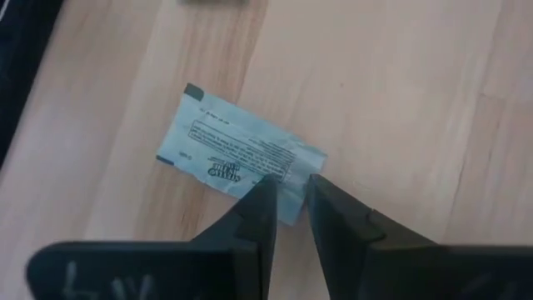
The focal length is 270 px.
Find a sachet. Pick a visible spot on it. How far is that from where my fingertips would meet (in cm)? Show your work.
Where the fingertips would meet: at (292, 195), depth ≈ 10.9 cm
Sachet: at (241, 154), depth ≈ 7.9 cm
Forward = object depth - fingertip depth = 7.9 - 10.9 = -3.0 cm
Right of the fingertips ≈ -1.8 cm
Down from the fingertips ≈ -1.7 cm
Straight-line distance = √(forward² + right² + down²) = √((-3.0)² + (-1.8)² + (-1.7)²) = 3.9 cm
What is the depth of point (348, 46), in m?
0.081
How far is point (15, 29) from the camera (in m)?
0.092
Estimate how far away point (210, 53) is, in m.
0.081
